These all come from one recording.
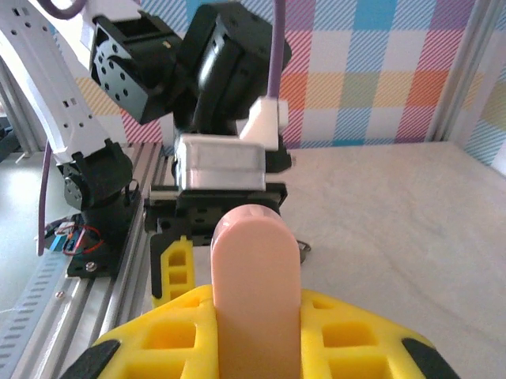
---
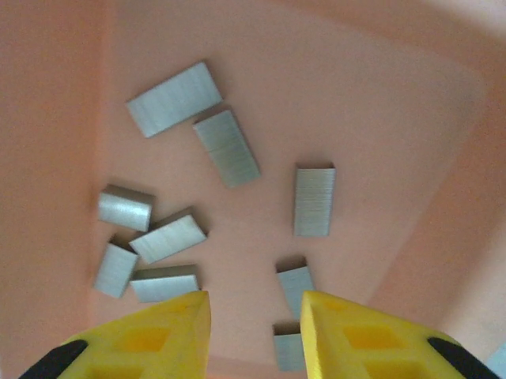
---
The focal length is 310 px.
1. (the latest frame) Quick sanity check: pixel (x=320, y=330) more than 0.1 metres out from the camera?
no
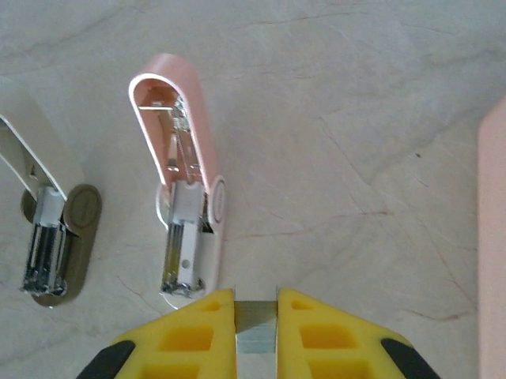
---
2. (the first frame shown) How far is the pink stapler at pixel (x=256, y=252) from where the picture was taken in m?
0.074 metres
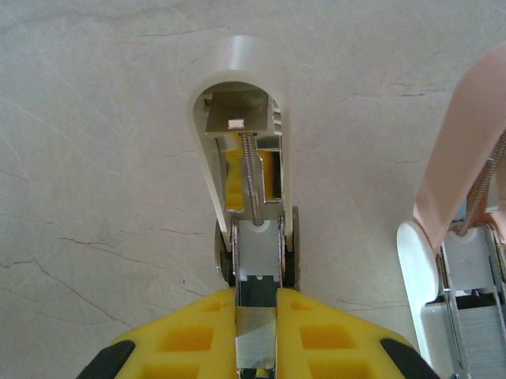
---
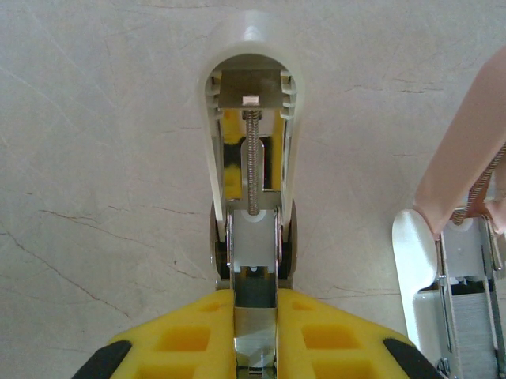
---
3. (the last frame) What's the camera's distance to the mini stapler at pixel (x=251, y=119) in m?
0.073 metres
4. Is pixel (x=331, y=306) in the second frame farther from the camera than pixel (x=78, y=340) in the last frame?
no
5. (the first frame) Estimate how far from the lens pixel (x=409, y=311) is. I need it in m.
0.390 metres
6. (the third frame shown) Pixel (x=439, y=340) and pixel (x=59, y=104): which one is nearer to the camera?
pixel (x=439, y=340)
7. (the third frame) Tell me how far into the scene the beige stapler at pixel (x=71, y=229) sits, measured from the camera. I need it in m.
0.152 metres
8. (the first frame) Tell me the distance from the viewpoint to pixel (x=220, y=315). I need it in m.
0.075 metres
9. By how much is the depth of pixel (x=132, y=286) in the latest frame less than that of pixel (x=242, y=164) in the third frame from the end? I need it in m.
0.047 metres
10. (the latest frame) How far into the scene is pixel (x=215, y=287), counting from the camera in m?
0.106 metres
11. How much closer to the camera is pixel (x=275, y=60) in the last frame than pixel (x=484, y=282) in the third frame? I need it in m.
0.075 metres
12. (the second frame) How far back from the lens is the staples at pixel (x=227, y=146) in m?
0.097 metres
